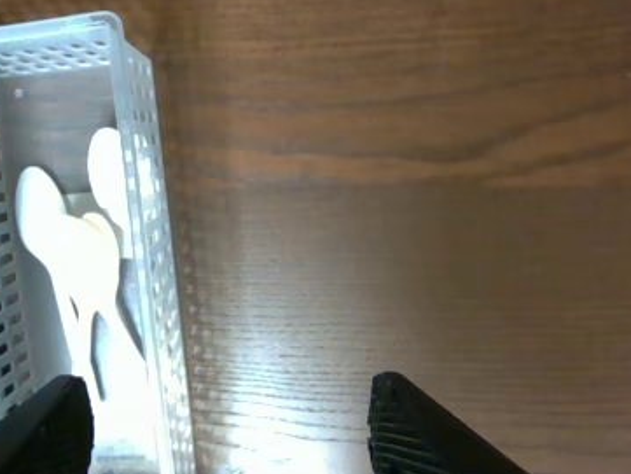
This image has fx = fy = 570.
The depth of point <598, 418> is 37.9 cm.
Point <598, 418> and point <308, 128> sit about 24.8 cm from each other.
Along the camera's viewing axis, point <603, 275> is 36.2 cm out.
Between point <263, 223> and point <603, 275>, the distance is 20.1 cm.
The estimated distance from point <168, 207> to point <471, 168> is 18.4 cm.
The depth of point <168, 207> is 35.2 cm.
